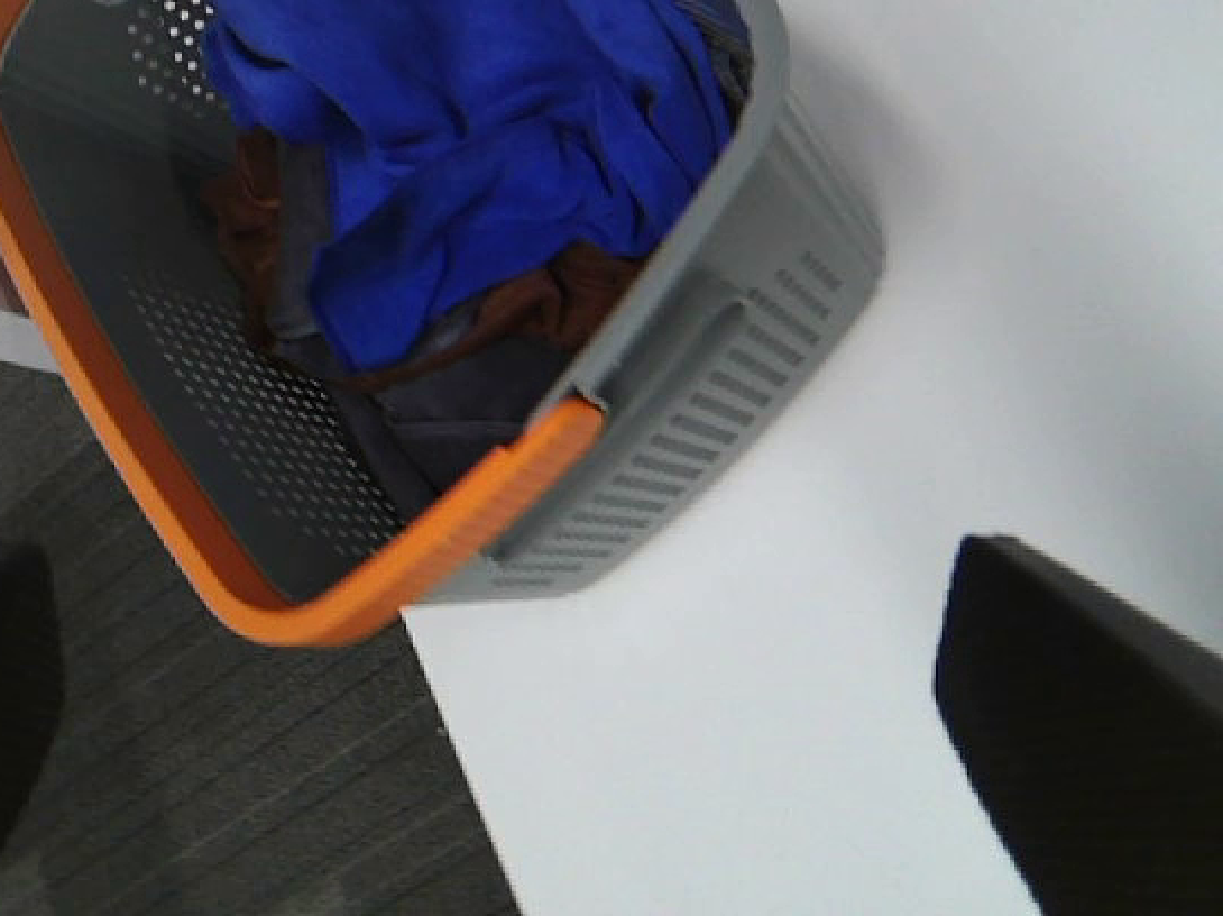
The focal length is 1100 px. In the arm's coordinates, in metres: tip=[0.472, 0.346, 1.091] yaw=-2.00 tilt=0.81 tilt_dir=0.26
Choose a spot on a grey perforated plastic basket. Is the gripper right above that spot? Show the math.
Grey perforated plastic basket: pixel (730, 423)
Spot straight below the gripper: (1018, 609)
Offset right in the image ≈ -0.088 m
Offset up in the image ≈ 0.068 m
Image right, in the arm's axes = (cos(yaw), sin(yaw)) = (cos(-2.00), sin(-2.00)) = (-0.416, -0.909)
Image up, in the arm's axes = (-sin(yaw), cos(yaw)) = (0.909, -0.416)
Move = offset right · image right + offset up · image up = -0.088 · (-0.416, -0.909) + 0.068 · (0.909, -0.416) = (0.098, 0.052) m
New position = tip + move = (0.472, 0.346) + (0.098, 0.052) = (0.570, 0.398) m
Distance to move = √(0.098² + 0.052²) = 0.111 m
Lined up (within 0.02 m)? 0.111 ≥ 0.02, so no
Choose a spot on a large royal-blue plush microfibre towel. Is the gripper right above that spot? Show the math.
Large royal-blue plush microfibre towel: pixel (463, 86)
Spot straight below the gripper: (1018, 609)
Offset right in the image ≈ -0.205 m
Offset up in the image ≈ 0.232 m
Image right, in the arm's axes = (cos(yaw), sin(yaw)) = (cos(-2.00), sin(-2.00)) = (-0.416, -0.909)
Image up, in the arm's axes = (-sin(yaw), cos(yaw)) = (0.909, -0.416)
Move = offset right · image right + offset up · image up = -0.205 · (-0.416, -0.909) + 0.232 · (0.909, -0.416) = (0.296, 0.090) m
New position = tip + move = (0.472, 0.346) + (0.296, 0.090) = (0.768, 0.436) m
Distance to move = √(0.296² + 0.090²) = 0.309 m
Lined up (within 0.02 m)? 0.309 ≥ 0.02, so no
